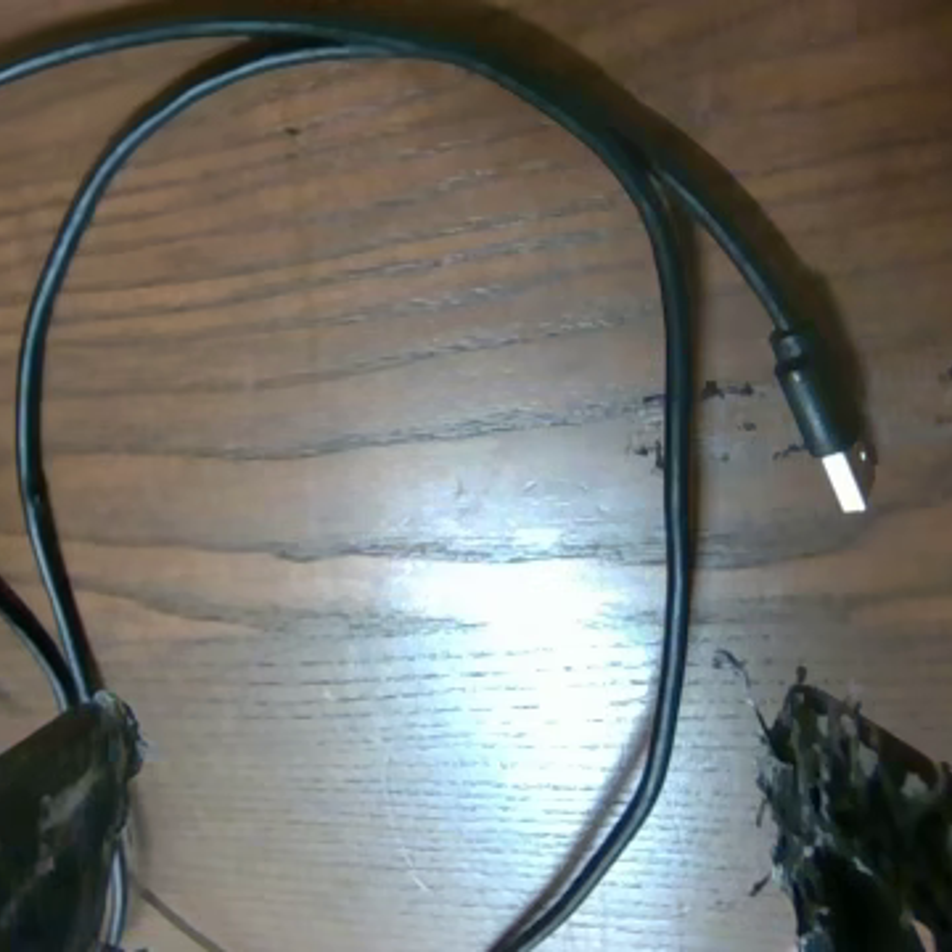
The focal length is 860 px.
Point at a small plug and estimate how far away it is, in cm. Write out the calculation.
Location: (823, 419)
Opposite edges: (791, 331), (861, 511)
Apparent span = sqrt((861 - 791)^2 + (511 - 331)^2) = 193 px
Physical span: about 3.6 cm
Distance from the camera = focal length * physical span / apparent span = 860 * 3.6 / 193 = 16.0 cm
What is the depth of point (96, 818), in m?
0.090
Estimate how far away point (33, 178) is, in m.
0.186
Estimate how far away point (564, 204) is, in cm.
15.9
